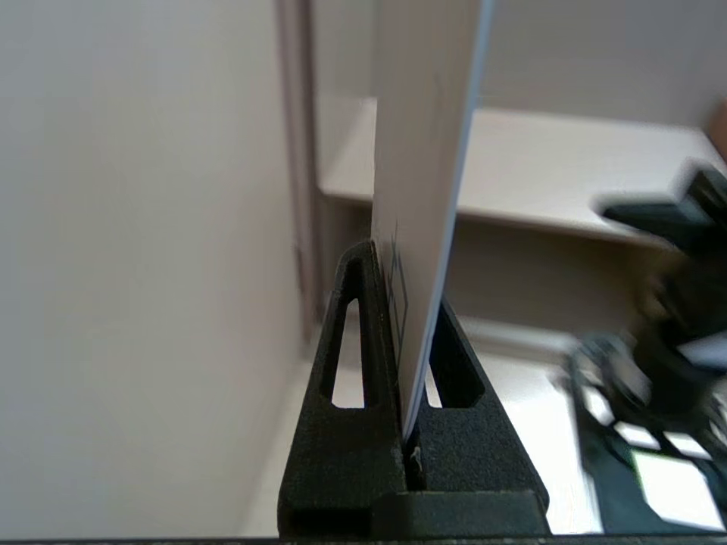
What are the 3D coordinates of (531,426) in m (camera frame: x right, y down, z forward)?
(0.346, 0.319, 1.032)

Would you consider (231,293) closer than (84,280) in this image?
No

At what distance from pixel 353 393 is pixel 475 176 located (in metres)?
0.521

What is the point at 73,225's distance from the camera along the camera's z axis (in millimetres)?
371

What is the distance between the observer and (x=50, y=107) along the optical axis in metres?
0.335

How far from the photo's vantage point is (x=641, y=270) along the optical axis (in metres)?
1.251

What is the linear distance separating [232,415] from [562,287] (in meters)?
0.897

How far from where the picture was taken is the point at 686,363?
431 mm

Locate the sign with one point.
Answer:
(421, 228)

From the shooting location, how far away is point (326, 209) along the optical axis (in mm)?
1063

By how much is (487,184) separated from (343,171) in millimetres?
297

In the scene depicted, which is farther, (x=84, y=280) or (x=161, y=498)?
(x=161, y=498)

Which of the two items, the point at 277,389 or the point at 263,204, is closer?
the point at 263,204

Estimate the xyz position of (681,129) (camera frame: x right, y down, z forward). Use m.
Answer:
(0.744, -0.334, 1.194)

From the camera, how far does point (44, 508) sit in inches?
14.61

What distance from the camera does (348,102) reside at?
1089 mm

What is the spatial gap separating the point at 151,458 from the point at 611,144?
1.124 meters

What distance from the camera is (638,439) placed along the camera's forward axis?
46.8 centimetres
